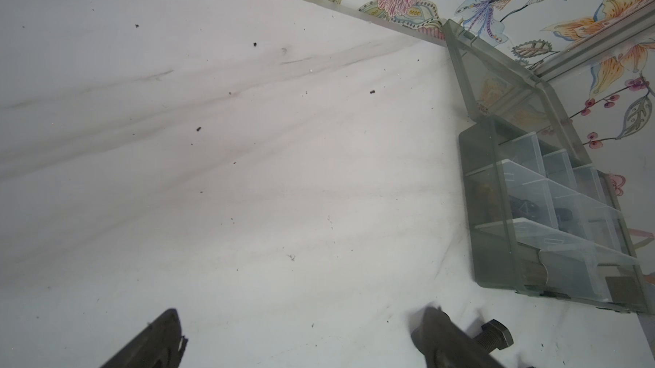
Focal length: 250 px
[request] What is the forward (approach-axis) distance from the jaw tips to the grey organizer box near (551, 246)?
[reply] 7.3 in in the pointing direction.
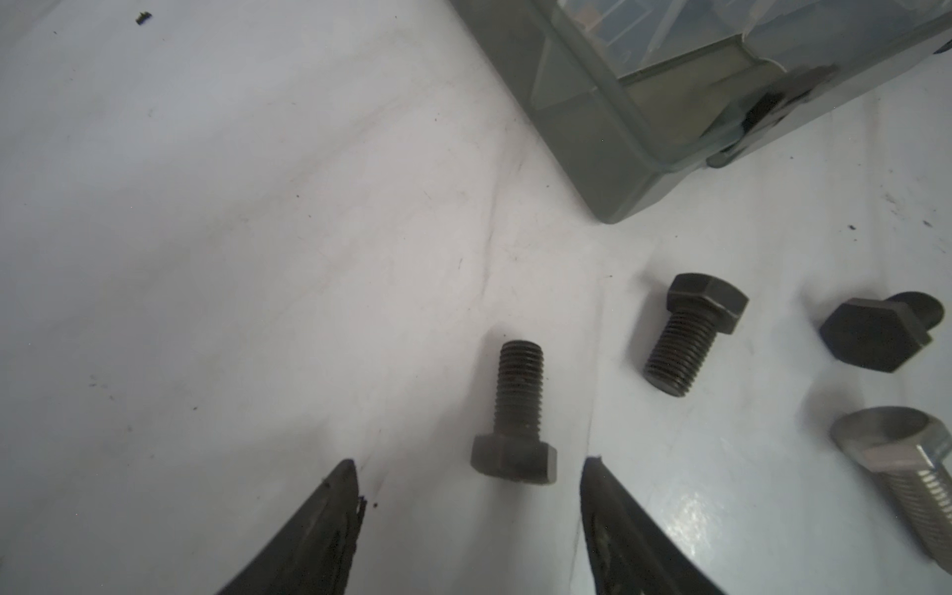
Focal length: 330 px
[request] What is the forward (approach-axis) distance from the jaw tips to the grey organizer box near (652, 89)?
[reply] 5.3 in in the pointing direction.
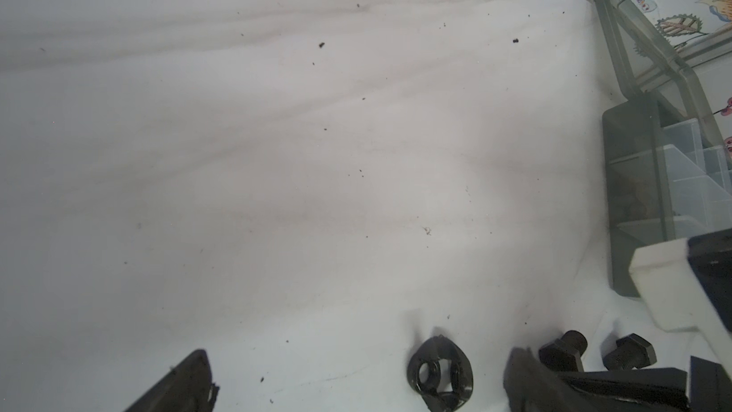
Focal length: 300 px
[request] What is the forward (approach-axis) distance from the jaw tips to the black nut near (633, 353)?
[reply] 4.2 in in the pointing direction.
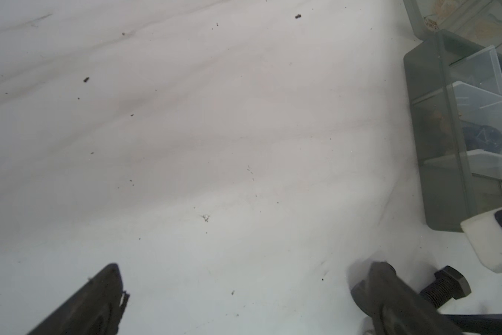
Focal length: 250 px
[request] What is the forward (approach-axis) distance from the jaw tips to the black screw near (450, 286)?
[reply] 3.1 in in the pointing direction.
